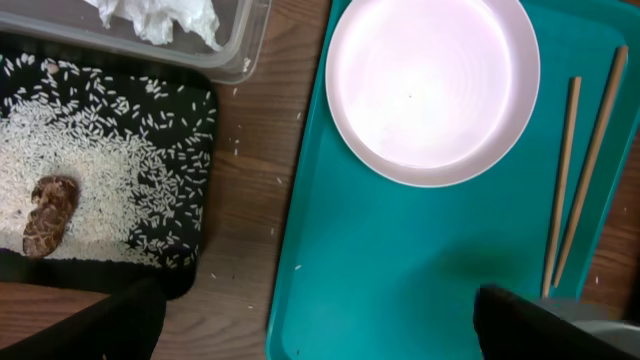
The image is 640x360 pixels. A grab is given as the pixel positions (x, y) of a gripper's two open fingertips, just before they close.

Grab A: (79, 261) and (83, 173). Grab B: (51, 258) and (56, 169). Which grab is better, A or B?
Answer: B

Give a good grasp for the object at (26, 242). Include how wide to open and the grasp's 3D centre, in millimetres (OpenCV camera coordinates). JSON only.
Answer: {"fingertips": [[26, 210], [86, 220]], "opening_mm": 49, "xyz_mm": [-228, 29, 278]}

